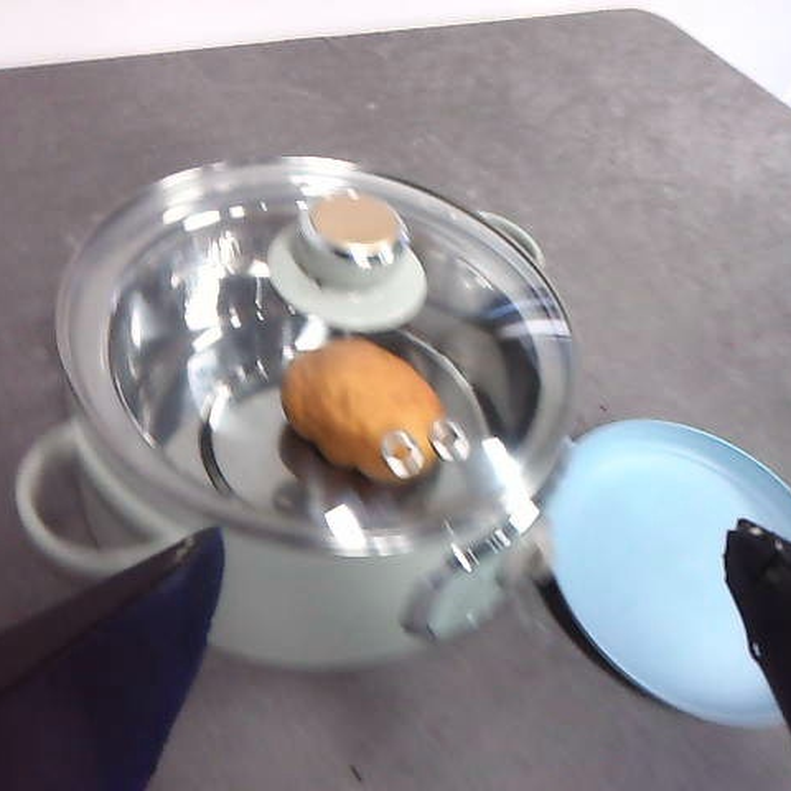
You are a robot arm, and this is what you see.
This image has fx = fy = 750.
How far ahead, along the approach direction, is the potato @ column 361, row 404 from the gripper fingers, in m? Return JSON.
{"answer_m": 0.236}
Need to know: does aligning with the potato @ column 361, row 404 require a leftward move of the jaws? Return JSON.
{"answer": true}
